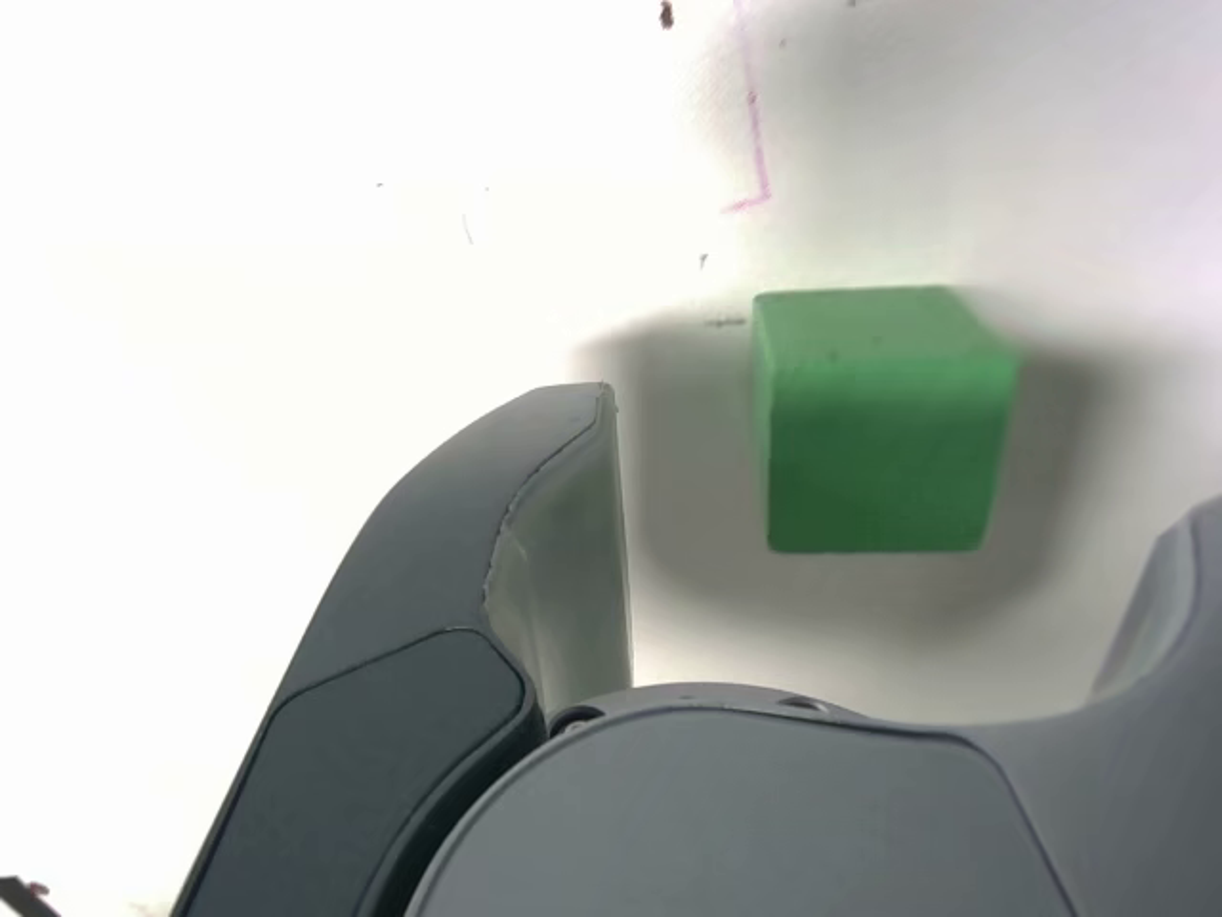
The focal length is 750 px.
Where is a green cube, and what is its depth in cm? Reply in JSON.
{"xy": [879, 415], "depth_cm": 12.6}
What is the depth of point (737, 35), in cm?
13.6
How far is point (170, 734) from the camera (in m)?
0.254
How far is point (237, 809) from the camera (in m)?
0.063
